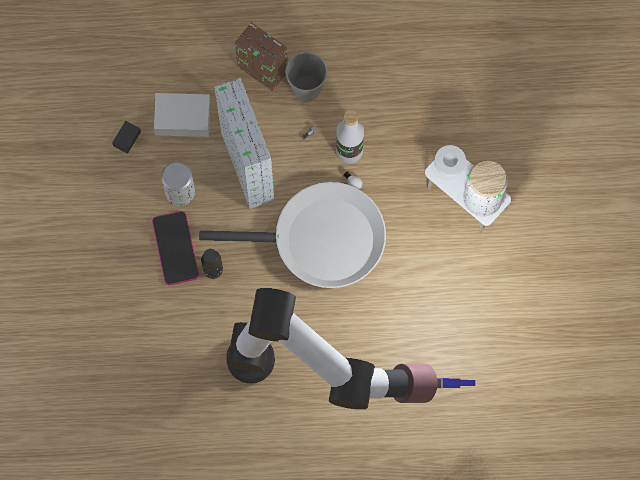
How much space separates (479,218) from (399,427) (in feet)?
1.578

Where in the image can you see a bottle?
[349, 138]

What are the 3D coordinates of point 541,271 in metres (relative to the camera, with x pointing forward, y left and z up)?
(4.450, -0.485, -0.069)

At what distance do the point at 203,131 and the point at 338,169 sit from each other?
0.311m

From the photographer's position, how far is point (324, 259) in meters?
4.453

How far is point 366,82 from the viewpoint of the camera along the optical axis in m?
4.569

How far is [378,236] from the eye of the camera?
175.12 inches

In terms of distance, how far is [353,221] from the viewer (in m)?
4.477

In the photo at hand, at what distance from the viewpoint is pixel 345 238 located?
4466mm

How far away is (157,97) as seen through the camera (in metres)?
4.510

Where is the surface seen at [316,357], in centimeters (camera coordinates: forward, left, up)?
(397.3, 0.7, -23.0)

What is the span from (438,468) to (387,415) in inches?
6.19

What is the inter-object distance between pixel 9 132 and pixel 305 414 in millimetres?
920

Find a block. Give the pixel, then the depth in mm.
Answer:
(126, 137), 4508 mm

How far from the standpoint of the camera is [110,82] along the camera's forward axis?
4569 millimetres

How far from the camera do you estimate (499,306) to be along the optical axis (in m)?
4.429
